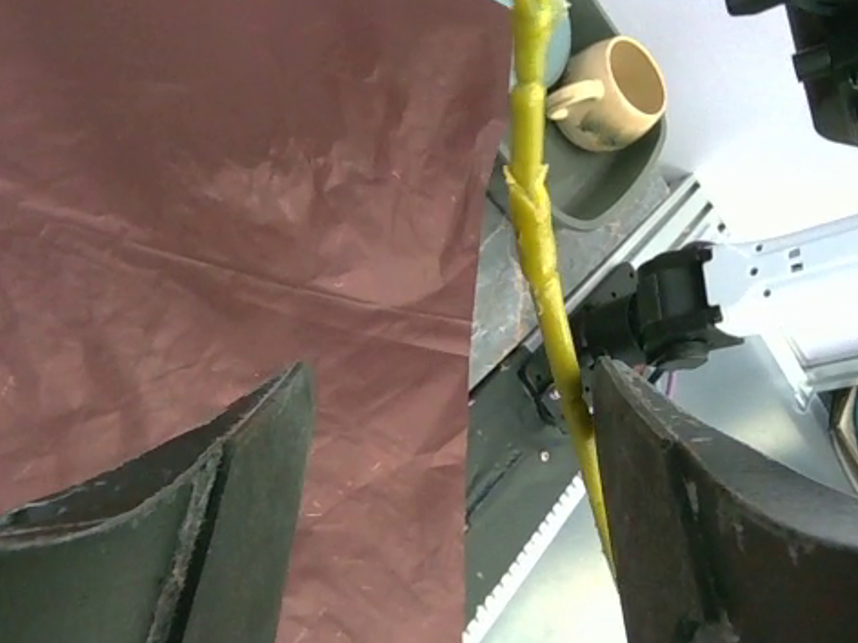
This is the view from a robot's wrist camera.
<question>Where should a robot be, right or left of the beige mug, to push it away from the side edge of the picture it's nearest?</question>
<answer>right</answer>
<question>Does moving the beige mug to the image centre require decreasing its x-coordinate?</question>
<answer>yes</answer>
